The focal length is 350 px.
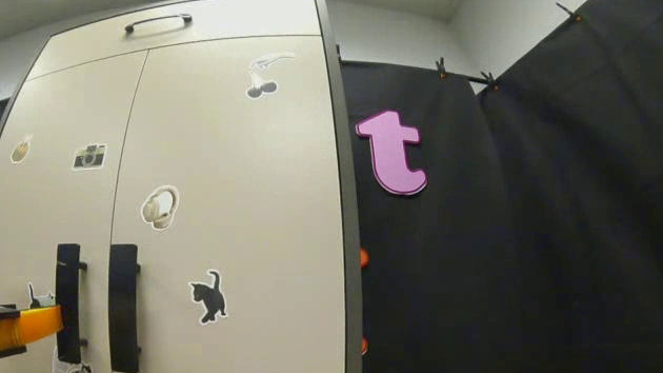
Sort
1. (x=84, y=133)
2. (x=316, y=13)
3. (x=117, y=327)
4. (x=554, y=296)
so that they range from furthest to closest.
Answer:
(x=554, y=296)
(x=316, y=13)
(x=84, y=133)
(x=117, y=327)

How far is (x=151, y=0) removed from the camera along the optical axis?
154.9cm

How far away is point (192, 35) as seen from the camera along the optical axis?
1.462ft

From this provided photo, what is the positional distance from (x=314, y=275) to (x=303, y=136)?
17.8 centimetres

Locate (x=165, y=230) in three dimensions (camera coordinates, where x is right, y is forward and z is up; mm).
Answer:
(-172, 316, -48)

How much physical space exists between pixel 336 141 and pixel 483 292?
65.8 centimetres

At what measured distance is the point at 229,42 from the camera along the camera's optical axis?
438 millimetres

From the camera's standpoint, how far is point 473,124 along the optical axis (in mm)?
996

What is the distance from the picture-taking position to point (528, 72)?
2.861ft

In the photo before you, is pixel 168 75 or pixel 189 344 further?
pixel 168 75

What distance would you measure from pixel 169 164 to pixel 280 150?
12.7cm

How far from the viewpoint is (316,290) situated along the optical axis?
32.2 cm

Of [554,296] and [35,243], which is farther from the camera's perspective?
[554,296]

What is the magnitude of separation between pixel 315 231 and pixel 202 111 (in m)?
0.214

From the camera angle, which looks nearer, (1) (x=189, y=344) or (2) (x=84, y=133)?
(1) (x=189, y=344)

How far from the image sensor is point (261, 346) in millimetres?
289

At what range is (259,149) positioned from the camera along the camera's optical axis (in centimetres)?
37.0

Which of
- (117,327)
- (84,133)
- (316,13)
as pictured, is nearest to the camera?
(117,327)

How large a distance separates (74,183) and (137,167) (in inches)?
3.60

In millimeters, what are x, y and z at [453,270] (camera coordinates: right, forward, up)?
(319, 798, -227)

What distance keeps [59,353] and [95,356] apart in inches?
1.70

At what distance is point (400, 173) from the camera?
35.36 inches

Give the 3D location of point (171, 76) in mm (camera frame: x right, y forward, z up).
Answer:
(-207, 400, 180)
